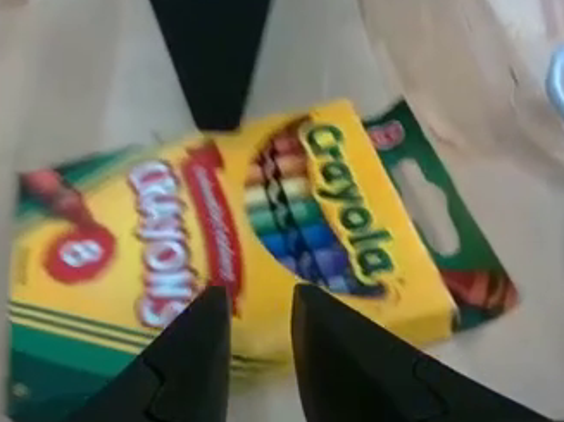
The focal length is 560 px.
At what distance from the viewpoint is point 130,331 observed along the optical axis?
12.4 cm

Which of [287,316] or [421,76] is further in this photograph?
[421,76]

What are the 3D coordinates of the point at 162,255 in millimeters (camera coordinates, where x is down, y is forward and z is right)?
(11, 136, -29)

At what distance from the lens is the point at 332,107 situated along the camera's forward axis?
0.161 metres

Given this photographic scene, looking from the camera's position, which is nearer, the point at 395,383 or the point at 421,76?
the point at 395,383

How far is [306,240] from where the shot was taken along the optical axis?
5.29 inches

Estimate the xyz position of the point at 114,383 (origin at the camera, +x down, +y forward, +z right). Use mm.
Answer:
(21, 66, -20)

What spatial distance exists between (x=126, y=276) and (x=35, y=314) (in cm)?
2.3

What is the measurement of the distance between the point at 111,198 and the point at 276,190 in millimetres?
45

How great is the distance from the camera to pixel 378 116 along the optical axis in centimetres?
16.6

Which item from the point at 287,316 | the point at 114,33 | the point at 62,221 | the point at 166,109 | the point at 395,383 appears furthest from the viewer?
the point at 114,33

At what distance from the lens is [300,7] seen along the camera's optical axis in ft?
0.669

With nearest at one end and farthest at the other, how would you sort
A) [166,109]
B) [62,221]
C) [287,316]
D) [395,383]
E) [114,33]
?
[395,383] < [287,316] < [62,221] < [166,109] < [114,33]

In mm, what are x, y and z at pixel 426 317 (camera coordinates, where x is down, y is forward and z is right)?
(22, 120, 30)

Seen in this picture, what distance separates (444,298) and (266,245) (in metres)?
0.041

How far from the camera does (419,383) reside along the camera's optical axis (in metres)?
0.069

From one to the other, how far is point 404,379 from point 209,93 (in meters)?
0.091

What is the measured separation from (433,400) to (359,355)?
0.013 metres

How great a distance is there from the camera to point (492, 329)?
4.89 inches

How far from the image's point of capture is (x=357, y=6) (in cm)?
20.2

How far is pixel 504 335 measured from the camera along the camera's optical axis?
12.3 centimetres

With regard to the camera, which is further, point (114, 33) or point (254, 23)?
point (114, 33)

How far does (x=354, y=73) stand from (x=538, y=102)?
52 mm
